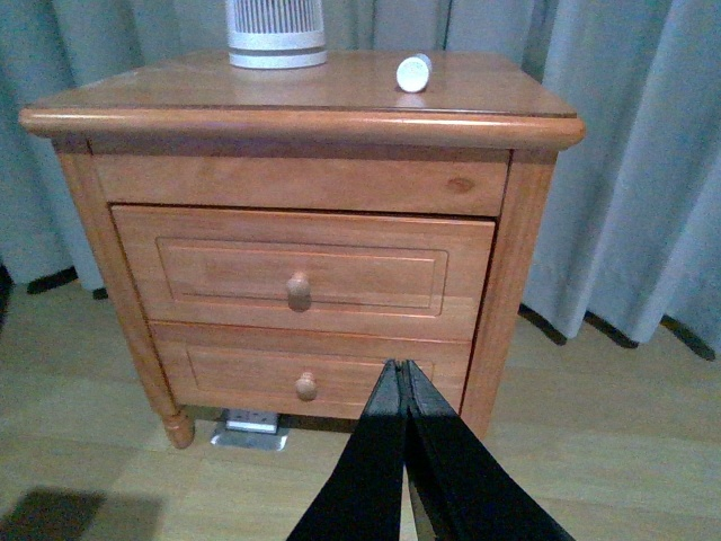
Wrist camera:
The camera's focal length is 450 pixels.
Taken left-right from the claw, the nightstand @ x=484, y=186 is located 9.9 centimetres right.
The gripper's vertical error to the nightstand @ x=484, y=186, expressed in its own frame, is 5.8 centimetres down.
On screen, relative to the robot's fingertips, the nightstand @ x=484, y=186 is higher.
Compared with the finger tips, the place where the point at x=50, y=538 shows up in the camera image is lower.
